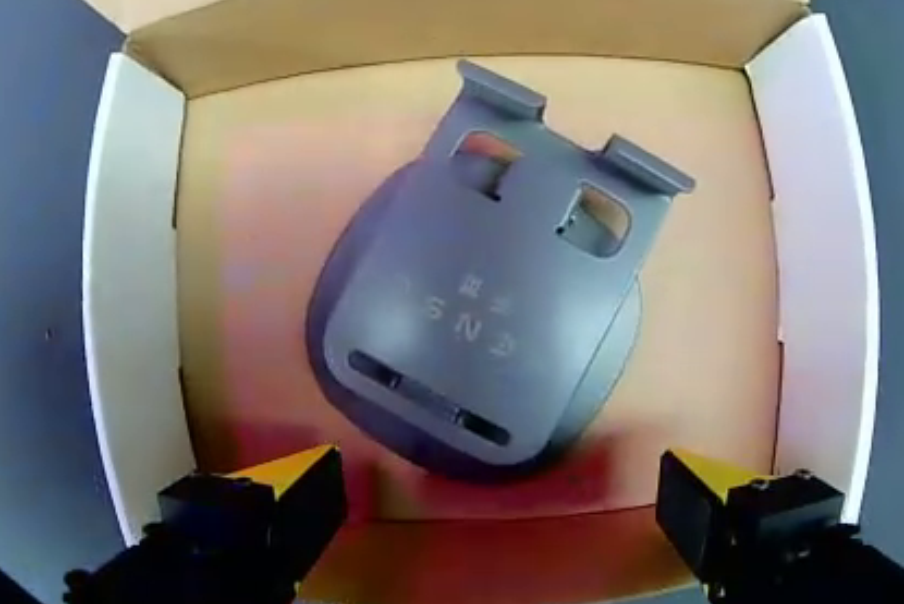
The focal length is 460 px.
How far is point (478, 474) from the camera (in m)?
0.116
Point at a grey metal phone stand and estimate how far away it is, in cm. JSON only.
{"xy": [480, 312], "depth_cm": 10.0}
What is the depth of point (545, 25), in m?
0.107
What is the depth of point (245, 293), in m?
0.117
